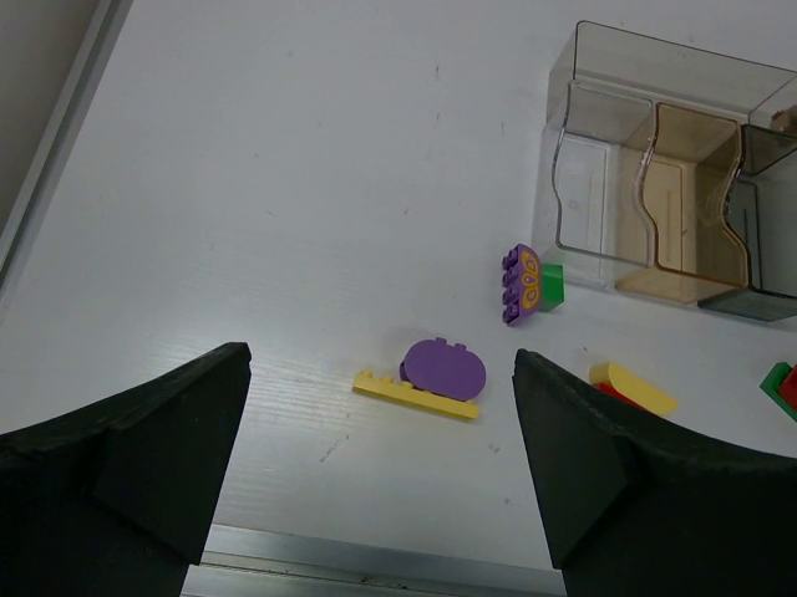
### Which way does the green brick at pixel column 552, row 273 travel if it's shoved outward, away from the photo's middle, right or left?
right

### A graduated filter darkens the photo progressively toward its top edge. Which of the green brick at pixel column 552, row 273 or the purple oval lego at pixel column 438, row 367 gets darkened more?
the green brick

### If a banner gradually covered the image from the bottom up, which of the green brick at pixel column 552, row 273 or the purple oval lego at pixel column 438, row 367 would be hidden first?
the purple oval lego

